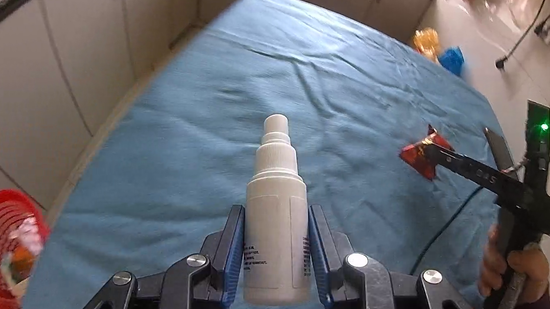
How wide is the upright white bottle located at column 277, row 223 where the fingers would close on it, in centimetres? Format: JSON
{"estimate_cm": 2.8}

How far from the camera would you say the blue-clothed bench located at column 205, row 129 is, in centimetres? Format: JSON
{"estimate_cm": 24.4}

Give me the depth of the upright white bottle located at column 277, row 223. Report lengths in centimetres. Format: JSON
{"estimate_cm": 10.2}

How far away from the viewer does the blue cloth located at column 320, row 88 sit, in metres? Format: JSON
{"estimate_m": 0.329}

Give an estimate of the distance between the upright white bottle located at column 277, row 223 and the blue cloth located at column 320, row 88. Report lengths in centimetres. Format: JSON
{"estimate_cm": 26.0}

